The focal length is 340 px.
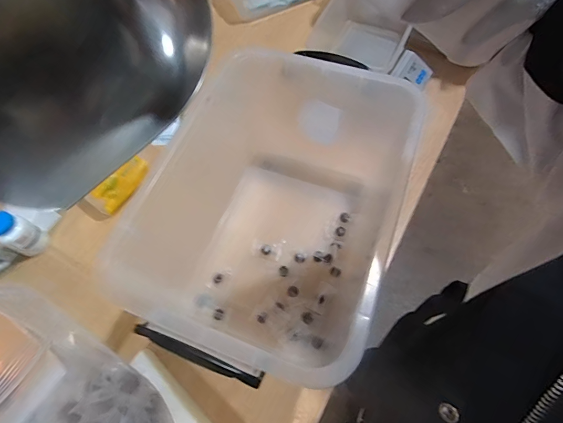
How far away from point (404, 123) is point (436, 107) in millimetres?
325

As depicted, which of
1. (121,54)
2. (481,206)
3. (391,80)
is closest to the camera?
(121,54)

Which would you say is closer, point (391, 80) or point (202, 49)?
point (202, 49)

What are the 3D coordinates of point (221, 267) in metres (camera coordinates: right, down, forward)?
(-0.110, 0.103, 0.626)

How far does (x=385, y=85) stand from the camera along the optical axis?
519mm

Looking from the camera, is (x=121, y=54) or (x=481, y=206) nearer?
(x=121, y=54)

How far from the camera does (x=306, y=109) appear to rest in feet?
2.017

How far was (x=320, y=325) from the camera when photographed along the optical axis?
1.878 ft

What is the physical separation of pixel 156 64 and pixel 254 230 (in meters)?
0.483

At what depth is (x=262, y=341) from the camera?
56.7 cm

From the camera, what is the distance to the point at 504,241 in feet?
4.479

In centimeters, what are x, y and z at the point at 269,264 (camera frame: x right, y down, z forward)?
(-2.2, 9.9, 62.9)

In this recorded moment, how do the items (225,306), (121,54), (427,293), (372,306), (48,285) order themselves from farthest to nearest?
1. (427,293)
2. (48,285)
3. (225,306)
4. (372,306)
5. (121,54)

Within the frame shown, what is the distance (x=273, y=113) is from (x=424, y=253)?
98.9 centimetres

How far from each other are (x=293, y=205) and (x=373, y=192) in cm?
16.7

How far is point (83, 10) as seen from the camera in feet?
0.576

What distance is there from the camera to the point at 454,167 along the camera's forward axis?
1477 mm

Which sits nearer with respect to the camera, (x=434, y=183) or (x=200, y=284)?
(x=200, y=284)

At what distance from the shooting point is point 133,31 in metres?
0.193

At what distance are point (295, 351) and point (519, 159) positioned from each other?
0.421m

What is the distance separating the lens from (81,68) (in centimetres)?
18.9

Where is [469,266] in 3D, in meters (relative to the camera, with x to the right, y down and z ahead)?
(0.720, 0.212, 1.335)

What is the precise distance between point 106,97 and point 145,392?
259mm
